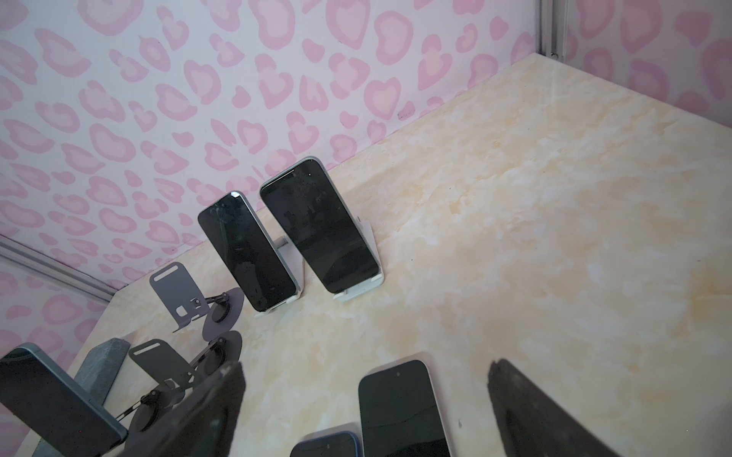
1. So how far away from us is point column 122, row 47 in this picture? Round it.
Relative to the camera, point column 122, row 47 sits at a depth of 41 centimetres.
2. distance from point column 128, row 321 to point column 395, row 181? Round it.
Measured in 3D, the distance from point column 128, row 321 to point column 395, row 181 is 64 centimetres.
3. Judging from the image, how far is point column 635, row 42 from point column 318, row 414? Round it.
Between point column 635, row 42 and point column 318, row 414, the distance is 58 centimetres.
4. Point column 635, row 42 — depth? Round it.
The distance from the camera to point column 635, row 42 comes out to 34 centimetres.
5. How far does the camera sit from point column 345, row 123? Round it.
The estimated depth of point column 345, row 123 from the camera is 52 centimetres.
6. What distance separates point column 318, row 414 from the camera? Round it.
From the lens, point column 318, row 414 is about 26 centimetres away.
